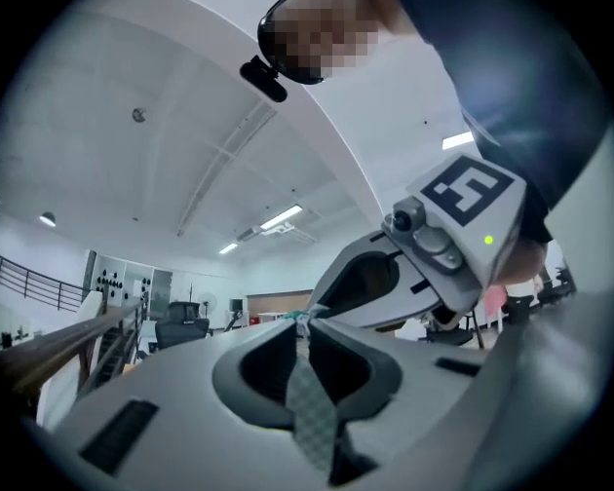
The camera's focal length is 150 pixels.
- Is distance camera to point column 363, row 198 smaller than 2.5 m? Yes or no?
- yes
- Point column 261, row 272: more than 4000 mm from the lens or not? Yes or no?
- yes
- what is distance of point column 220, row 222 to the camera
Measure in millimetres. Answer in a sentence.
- The distance from the camera to point column 220, row 222 is 3984 mm.
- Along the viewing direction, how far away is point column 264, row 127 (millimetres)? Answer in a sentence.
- Point column 264, row 127 appears at a camera distance of 1694 mm.
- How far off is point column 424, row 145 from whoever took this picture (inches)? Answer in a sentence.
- The camera sees point column 424, row 145 at a depth of 76.5 in.
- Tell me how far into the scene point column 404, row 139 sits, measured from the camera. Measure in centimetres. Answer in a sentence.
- The depth of point column 404, row 139 is 192.2 cm.
